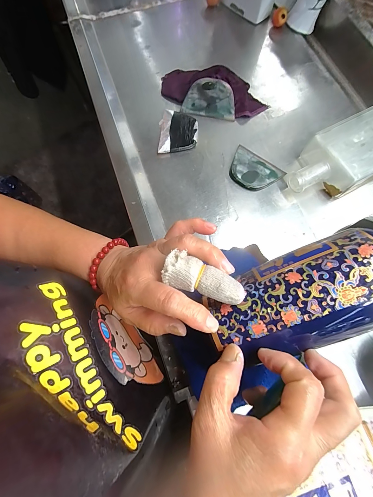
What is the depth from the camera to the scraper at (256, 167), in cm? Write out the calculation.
Edges: (236, 149), (282, 178)
Physical span across the view ≈ 8.3 cm
Apparent span = √((282 − 236)² + (178 − 149)²) = 54 px
Focal length ≈ 240 px
Distance from the camera = focal length × physical span / apparent span = 240 × 8.3 / 54 = 36.9 cm
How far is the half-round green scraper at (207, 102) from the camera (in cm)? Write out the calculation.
Edges: (181, 107), (234, 107)
Physical span across the view ≈ 8.9 cm
Apparent span = 234 − 181 = 53 px
Distance from the camera = focal length × physical span / apparent span = 240 × 8.9 / 53 = 40.3 cm
